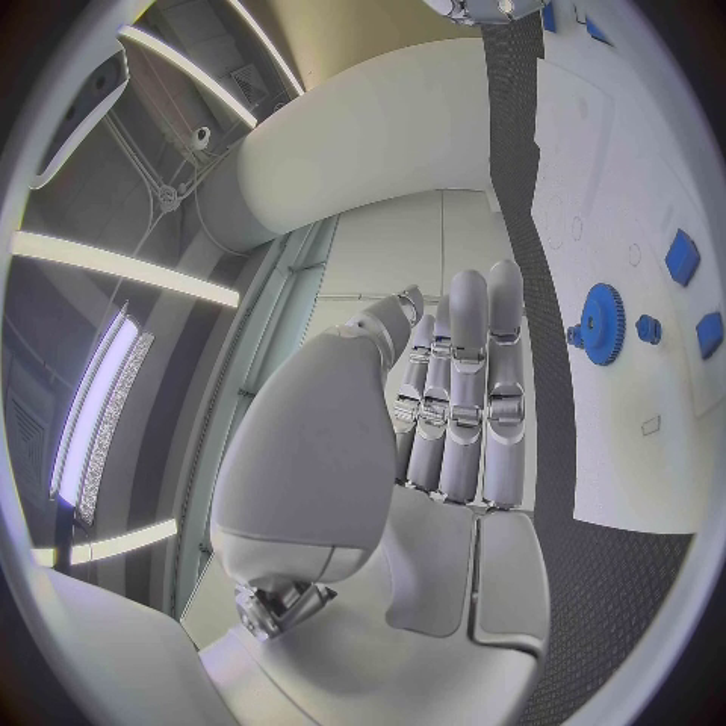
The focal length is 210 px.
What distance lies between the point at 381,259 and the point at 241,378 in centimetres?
148.1

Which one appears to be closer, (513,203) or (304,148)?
(513,203)

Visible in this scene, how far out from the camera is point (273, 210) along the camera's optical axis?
1.454m

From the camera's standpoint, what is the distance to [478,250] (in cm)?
110.5

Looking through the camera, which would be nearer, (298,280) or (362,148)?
(362,148)

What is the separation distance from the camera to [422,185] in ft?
3.883

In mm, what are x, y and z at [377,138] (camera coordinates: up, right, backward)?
(1109, 66, -969)

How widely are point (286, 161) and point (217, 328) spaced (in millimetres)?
1323

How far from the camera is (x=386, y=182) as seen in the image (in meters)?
1.210

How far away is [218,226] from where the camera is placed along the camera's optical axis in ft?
5.008

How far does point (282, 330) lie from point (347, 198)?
111.9cm

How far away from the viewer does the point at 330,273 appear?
1.447 m

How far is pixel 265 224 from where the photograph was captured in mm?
1565

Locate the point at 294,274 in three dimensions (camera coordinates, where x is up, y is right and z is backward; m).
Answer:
(0.805, -0.803, -2.118)

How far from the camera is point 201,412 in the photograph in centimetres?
134.1

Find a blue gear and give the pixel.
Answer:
(601, 321)

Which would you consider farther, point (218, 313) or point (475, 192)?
point (218, 313)

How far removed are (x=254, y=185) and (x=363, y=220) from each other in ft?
3.049
